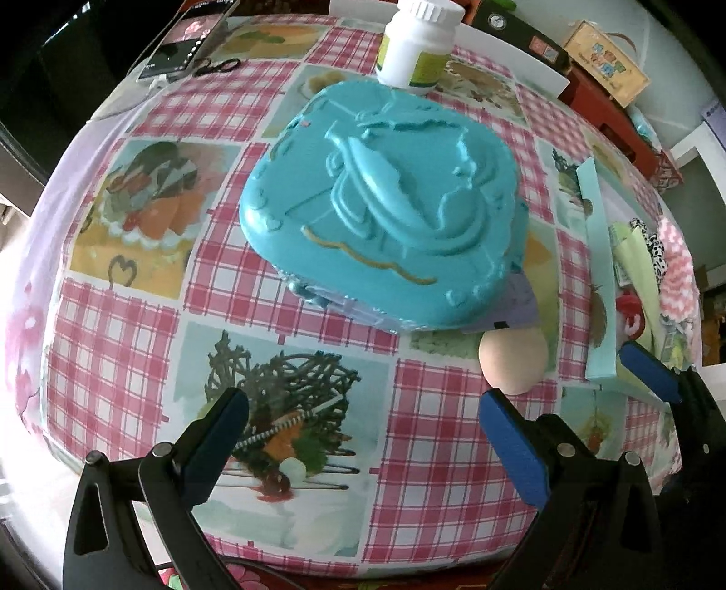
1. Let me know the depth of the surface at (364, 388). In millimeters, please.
Approximately 141 mm
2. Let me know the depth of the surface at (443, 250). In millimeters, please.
Approximately 65 mm
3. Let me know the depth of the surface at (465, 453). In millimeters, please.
Approximately 138 mm
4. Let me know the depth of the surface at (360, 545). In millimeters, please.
Approximately 114 mm
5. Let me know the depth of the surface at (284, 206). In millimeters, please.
Approximately 64 mm
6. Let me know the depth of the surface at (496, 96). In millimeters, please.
Approximately 218 mm
